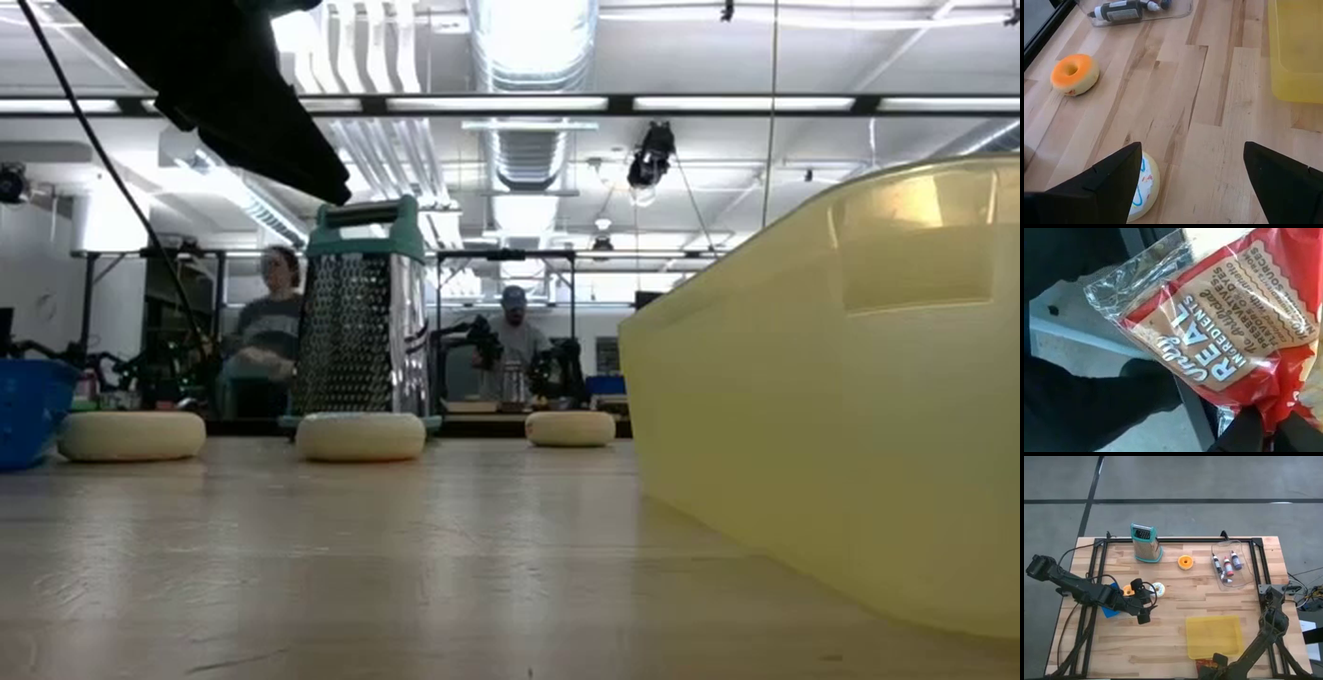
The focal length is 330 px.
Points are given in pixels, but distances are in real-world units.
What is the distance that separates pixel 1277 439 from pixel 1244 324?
3.2 cm

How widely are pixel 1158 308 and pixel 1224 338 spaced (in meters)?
0.019

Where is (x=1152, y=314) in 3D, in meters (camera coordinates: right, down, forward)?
(-0.005, -0.007, 0.091)

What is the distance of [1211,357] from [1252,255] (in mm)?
29

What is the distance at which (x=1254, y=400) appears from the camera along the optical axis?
0.092 meters

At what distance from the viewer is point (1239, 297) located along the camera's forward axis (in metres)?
0.086

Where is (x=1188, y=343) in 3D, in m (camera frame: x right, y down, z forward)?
(0.004, 0.001, 0.091)

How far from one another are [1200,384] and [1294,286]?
0.038m

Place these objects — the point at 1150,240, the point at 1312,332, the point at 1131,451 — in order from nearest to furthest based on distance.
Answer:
the point at 1312,332, the point at 1150,240, the point at 1131,451

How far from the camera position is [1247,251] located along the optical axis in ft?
0.283

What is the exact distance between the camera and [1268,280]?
8.6 cm

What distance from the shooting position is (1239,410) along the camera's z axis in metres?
0.095

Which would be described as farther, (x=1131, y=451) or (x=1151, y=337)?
(x=1131, y=451)

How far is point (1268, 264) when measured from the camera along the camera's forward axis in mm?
86

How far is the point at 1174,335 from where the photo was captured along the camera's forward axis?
9.2cm

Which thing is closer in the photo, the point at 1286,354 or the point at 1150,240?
the point at 1286,354

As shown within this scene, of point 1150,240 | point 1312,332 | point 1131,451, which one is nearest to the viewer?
point 1312,332

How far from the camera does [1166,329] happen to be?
0.092m

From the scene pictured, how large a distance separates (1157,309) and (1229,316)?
0.75 inches

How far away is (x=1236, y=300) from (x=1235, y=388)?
0.025m

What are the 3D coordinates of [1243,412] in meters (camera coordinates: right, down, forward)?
(0.020, 0.021, 0.092)

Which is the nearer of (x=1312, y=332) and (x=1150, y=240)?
(x=1312, y=332)

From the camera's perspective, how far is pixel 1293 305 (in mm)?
86
